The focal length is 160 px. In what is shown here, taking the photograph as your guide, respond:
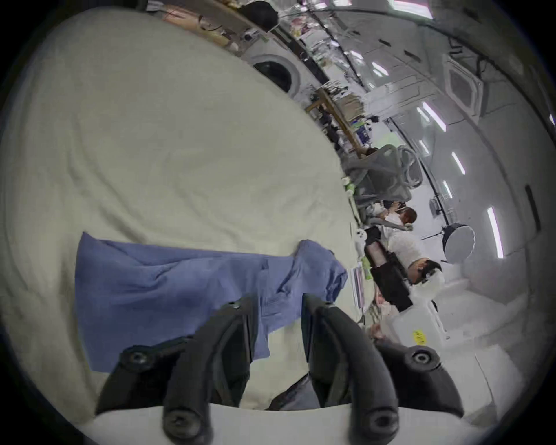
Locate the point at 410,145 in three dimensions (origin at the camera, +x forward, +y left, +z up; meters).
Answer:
(5.103, -5.758, 3.397)

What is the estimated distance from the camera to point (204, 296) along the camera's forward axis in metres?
0.16

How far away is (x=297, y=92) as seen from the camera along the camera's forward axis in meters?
0.99

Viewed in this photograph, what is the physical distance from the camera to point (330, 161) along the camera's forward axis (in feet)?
2.76

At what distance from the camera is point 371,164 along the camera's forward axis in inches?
42.84

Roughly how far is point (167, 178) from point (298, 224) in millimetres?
273

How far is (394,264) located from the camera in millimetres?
215

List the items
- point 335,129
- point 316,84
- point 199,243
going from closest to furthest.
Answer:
point 199,243, point 316,84, point 335,129

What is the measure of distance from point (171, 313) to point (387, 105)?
7.40m

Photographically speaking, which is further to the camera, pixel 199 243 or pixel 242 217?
pixel 242 217

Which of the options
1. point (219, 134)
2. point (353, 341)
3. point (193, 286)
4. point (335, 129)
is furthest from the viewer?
point (335, 129)

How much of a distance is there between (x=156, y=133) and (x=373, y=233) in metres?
1.46

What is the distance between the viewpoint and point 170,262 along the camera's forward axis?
5.78 inches

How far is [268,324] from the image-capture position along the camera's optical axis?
0.20 meters

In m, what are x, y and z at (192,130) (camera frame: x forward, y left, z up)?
(0.213, 0.137, 0.147)

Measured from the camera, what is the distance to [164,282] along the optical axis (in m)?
0.13

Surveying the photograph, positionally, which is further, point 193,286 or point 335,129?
point 335,129

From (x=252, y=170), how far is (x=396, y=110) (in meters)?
7.47

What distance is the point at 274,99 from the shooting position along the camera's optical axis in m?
0.56

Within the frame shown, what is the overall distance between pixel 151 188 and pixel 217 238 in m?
0.10

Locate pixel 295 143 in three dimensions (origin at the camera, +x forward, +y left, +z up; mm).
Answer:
(515, -59, 269)

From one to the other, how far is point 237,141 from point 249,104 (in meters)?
0.19

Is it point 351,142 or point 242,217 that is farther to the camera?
point 351,142
